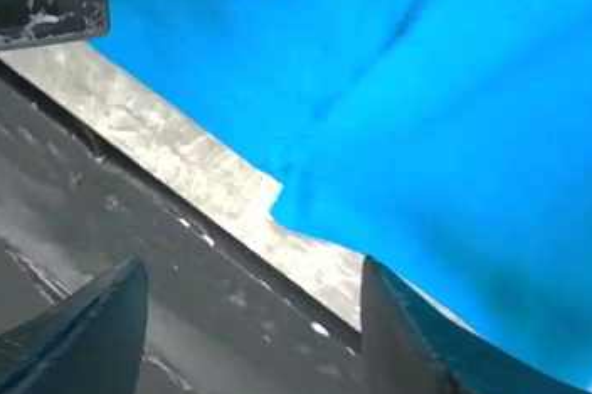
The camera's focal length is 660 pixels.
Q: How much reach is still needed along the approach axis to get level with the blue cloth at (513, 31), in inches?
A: 2.8 inches
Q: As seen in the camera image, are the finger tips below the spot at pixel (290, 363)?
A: no
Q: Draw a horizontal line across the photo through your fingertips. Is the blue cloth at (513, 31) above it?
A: yes
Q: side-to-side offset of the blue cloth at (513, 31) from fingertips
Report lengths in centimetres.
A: 7.1 centimetres right
